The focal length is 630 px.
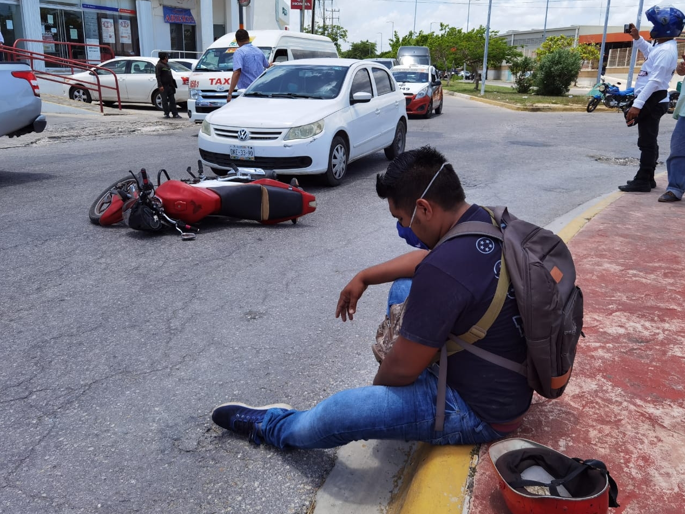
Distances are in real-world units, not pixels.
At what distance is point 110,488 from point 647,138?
7553 millimetres

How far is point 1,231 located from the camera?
19.9 ft

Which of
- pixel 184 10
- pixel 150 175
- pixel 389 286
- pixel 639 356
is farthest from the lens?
pixel 184 10

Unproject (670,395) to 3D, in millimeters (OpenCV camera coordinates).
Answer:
(1574, 664, 3046)

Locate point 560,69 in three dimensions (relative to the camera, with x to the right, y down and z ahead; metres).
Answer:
(9.94, -8.54, 28.88)

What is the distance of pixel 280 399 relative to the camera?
3228 millimetres

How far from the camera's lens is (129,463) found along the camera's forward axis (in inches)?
107

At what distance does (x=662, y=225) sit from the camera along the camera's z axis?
6.33 meters

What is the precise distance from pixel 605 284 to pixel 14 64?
7.79m

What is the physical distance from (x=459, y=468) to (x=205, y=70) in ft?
49.4

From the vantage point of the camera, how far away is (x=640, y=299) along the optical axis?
431 centimetres

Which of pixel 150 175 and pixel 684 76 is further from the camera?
pixel 150 175

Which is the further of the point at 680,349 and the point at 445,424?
the point at 680,349

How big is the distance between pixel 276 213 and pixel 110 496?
412 centimetres

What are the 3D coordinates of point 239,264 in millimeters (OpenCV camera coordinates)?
(-855, 65, 5294)

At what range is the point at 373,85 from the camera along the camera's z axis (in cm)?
985

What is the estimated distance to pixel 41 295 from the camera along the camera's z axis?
15.0 ft

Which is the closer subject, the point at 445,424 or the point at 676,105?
the point at 445,424

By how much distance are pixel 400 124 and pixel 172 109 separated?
890 cm

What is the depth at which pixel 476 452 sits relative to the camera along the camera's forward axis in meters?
2.57

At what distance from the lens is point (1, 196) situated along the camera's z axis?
24.9 ft

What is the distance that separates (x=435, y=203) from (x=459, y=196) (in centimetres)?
10

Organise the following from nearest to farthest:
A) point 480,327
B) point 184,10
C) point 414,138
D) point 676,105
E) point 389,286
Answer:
1. point 480,327
2. point 389,286
3. point 676,105
4. point 414,138
5. point 184,10
